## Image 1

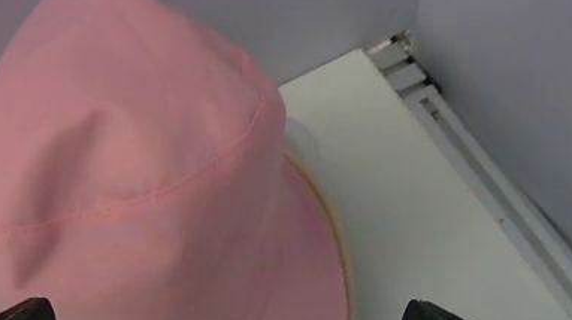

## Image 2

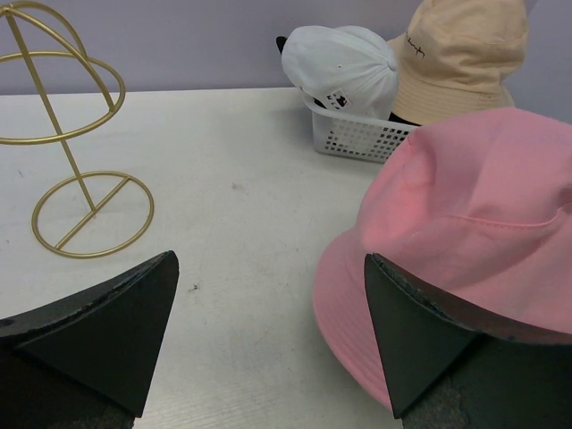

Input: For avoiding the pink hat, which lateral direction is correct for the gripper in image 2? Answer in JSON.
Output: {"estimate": "left"}
